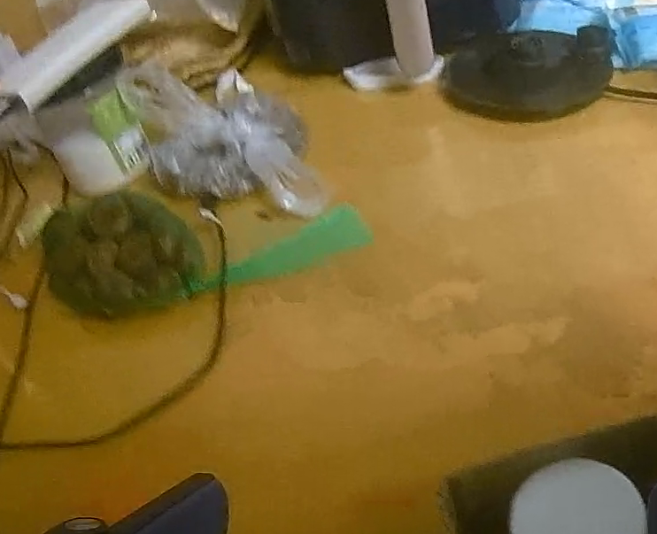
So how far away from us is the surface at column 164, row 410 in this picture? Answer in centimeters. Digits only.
36.3
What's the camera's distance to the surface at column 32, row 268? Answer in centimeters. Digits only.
46.8
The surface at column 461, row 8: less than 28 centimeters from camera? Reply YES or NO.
NO
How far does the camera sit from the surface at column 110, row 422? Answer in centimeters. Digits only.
36.1
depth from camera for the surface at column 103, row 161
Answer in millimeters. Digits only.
468
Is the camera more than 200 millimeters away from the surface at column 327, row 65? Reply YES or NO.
YES
